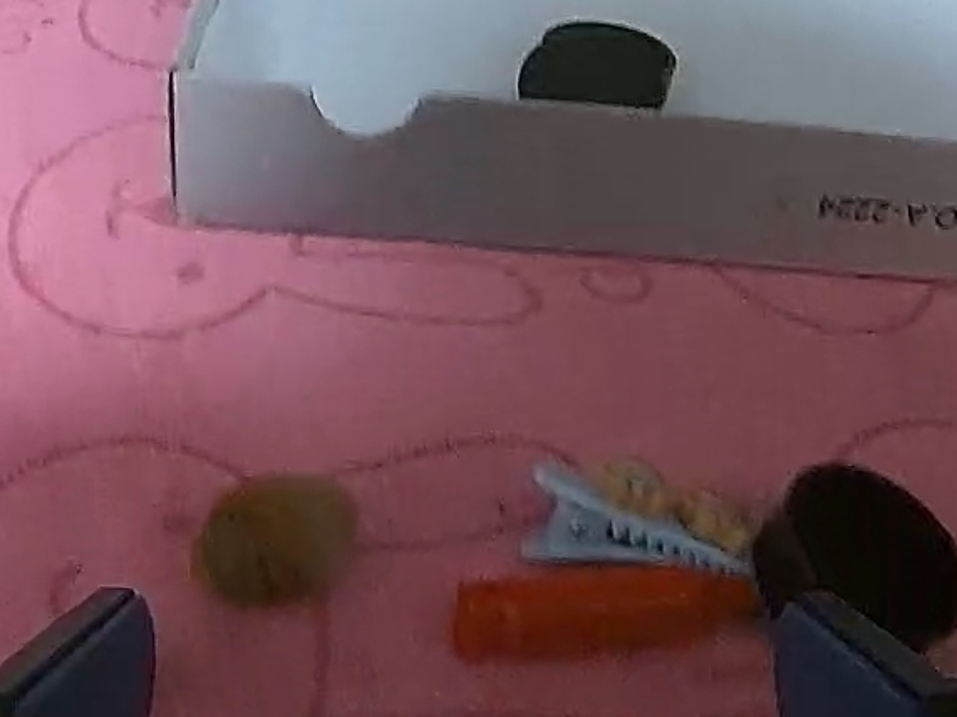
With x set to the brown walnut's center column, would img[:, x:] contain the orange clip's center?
Yes.
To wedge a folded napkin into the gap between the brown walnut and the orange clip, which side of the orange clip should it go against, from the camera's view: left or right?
Left.
